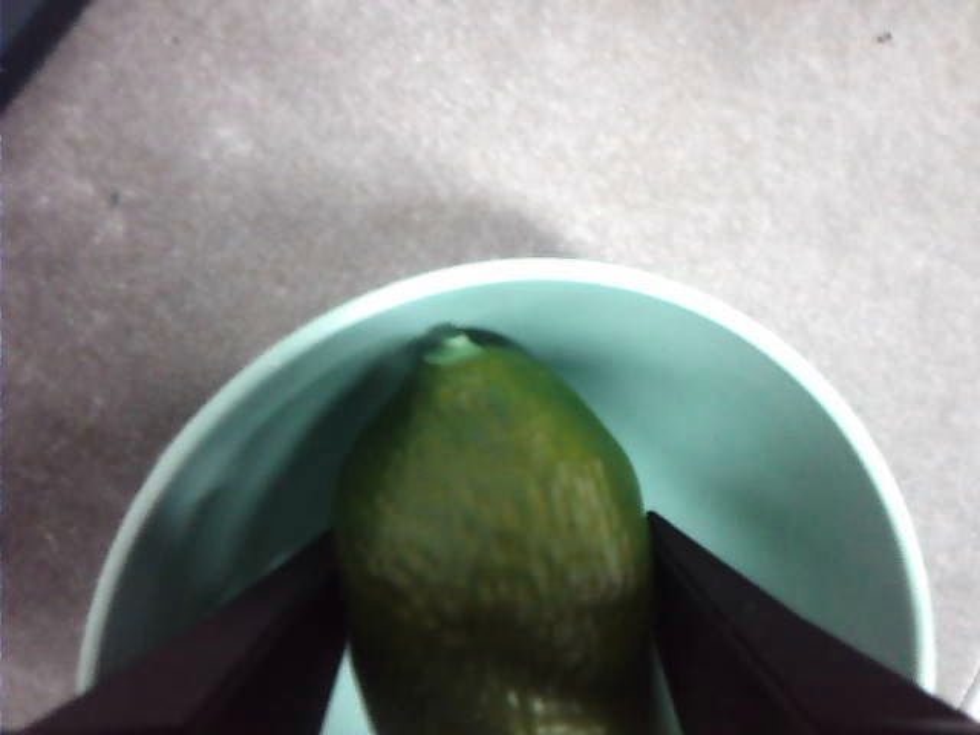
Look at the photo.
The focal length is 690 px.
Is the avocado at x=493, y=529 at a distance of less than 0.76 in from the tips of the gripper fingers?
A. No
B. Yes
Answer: A. No
